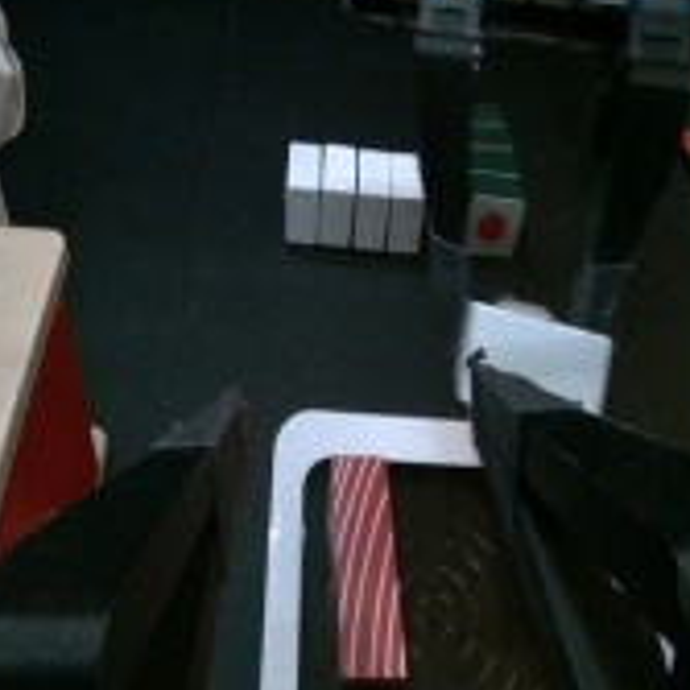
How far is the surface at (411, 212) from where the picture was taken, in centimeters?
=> Close to 40.9 centimeters.
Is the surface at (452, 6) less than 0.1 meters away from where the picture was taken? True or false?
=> False
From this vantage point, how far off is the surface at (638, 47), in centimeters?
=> Somewhere near 19.5 centimeters.
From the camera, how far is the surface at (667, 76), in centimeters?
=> It's about 19.4 centimeters away.
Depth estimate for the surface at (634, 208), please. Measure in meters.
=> It's about 0.212 meters away.
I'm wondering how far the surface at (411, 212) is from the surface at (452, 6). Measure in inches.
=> My estimate is 8.3 inches.
